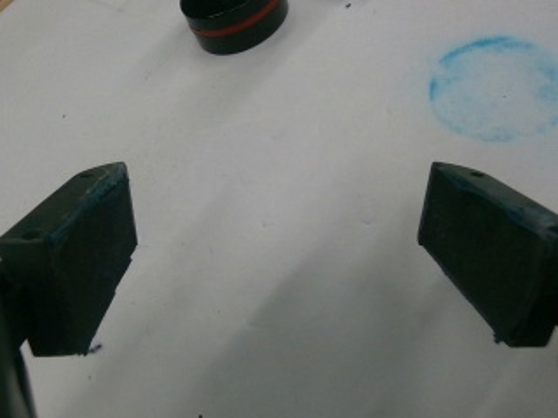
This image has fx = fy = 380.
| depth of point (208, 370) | 11.9 centimetres. |
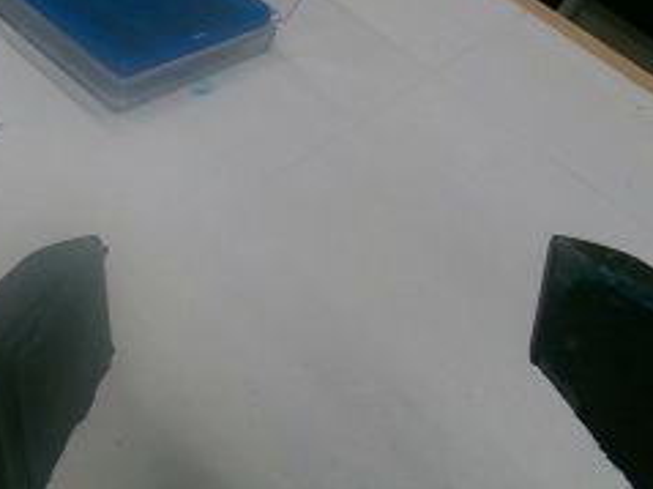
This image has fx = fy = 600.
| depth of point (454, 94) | 28.9 centimetres. |
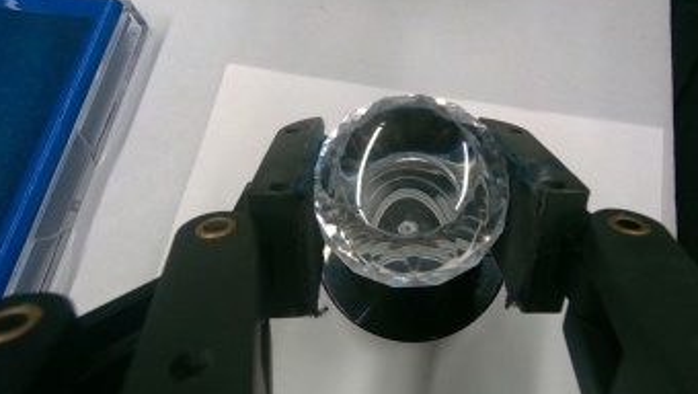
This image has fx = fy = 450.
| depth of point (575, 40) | 15.0 centimetres. |
